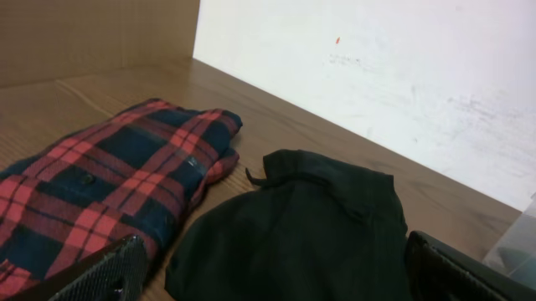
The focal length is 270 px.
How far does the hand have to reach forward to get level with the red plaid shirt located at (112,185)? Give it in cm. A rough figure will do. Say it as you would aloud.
thirteen centimetres
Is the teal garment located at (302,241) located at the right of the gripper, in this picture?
yes
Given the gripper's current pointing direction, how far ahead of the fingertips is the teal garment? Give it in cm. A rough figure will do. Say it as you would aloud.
twelve centimetres
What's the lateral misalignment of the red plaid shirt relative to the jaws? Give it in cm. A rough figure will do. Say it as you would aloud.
left: fourteen centimetres
